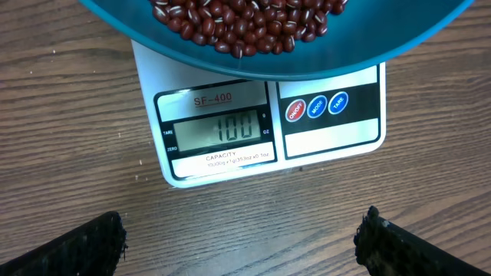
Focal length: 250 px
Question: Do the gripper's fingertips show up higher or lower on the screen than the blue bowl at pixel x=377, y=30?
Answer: In the picture, the gripper's fingertips appear lower than the blue bowl at pixel x=377, y=30.

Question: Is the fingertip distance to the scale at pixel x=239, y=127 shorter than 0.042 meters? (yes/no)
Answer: No

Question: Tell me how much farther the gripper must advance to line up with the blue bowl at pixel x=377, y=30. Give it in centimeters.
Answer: Approx. 3.9 centimeters.

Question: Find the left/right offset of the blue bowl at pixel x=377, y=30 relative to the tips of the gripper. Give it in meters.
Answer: Roughly 0.054 meters to the right for the blue bowl at pixel x=377, y=30.

